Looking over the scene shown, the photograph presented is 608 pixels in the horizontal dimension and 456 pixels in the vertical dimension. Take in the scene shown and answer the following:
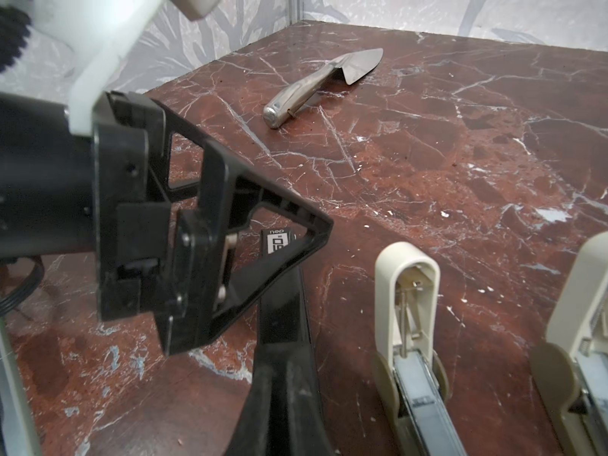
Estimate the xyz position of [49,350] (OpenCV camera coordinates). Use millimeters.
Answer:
(-175, 79, 156)

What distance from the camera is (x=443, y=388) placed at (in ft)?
0.425

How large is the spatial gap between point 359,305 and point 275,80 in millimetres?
376

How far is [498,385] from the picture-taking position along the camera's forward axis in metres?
0.151

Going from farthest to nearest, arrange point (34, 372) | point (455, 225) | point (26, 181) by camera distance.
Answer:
point (455, 225), point (34, 372), point (26, 181)

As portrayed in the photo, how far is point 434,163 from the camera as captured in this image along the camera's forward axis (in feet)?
0.890

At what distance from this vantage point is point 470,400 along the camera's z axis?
0.146m

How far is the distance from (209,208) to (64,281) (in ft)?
0.689

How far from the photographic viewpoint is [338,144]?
29.8 cm

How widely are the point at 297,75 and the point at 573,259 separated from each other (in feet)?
1.303

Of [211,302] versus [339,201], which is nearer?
[211,302]

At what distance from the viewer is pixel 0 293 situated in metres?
0.183

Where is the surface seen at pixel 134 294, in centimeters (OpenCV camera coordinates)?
(-6.0, 2.2, 8.4)

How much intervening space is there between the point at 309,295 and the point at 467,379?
3.82 inches

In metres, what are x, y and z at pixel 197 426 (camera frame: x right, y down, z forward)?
(-0.059, 0.102, 0.134)

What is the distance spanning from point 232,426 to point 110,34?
6.85 inches

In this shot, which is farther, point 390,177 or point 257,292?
point 390,177

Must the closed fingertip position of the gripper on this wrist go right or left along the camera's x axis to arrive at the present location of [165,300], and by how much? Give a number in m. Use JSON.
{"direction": "left", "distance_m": 0.036}

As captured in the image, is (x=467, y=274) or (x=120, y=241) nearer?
(x=120, y=241)

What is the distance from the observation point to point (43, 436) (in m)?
0.128

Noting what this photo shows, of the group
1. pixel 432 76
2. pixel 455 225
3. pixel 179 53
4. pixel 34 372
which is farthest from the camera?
pixel 179 53

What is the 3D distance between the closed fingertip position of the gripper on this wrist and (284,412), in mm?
23

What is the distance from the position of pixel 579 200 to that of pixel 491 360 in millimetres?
167

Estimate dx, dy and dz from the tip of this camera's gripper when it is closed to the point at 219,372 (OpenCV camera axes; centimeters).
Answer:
(-4.0, 3.1, 5.7)

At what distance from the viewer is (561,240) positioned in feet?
0.691

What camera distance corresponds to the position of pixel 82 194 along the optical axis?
0.266 feet

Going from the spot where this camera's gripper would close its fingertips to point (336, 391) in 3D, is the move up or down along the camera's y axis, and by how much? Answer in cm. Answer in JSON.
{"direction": "down", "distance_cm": 3.5}
